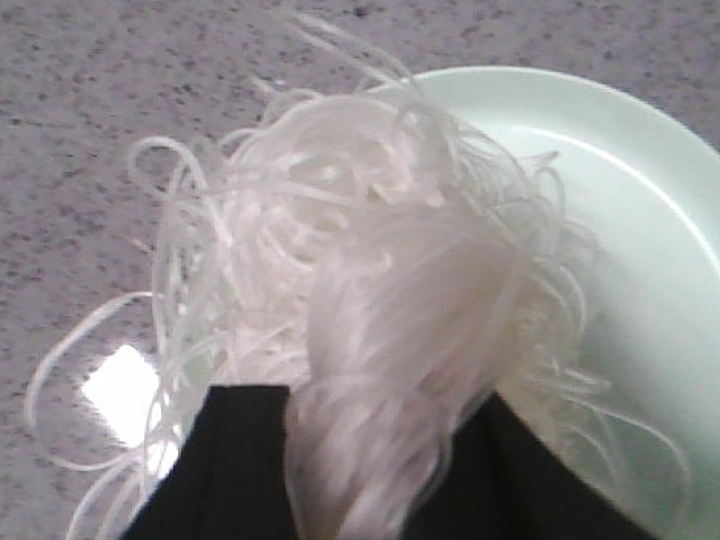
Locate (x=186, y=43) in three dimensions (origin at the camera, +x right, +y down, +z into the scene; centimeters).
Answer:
(-6.7, -8.7, 28.6)

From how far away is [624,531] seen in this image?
0.077 metres

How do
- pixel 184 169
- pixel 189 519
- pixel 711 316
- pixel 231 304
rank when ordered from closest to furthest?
pixel 189 519 → pixel 231 304 → pixel 711 316 → pixel 184 169

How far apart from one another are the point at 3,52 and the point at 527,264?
24.8cm

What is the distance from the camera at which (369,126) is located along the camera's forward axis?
0.158 m

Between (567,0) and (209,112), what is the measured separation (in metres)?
0.138

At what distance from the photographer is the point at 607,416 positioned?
237mm

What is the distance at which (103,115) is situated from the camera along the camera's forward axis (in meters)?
0.280

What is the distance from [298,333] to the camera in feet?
0.439

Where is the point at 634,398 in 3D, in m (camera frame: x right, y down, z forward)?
(0.084, 0.039, 0.238)

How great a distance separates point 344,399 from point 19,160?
0.227m

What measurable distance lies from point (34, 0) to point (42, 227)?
0.097 m

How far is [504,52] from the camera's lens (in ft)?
0.896

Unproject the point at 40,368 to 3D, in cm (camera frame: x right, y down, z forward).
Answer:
(-10.9, 3.4, 25.6)

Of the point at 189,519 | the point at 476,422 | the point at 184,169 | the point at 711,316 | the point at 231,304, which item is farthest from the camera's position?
the point at 184,169

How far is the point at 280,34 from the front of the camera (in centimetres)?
28.4

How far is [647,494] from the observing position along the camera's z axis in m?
0.230

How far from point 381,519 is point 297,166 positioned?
82 mm

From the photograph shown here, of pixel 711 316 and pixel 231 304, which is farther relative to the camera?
pixel 711 316

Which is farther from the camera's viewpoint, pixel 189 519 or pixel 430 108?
pixel 430 108

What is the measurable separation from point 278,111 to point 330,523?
0.202m

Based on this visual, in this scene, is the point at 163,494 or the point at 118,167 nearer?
the point at 163,494

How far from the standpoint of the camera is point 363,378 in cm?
10.0
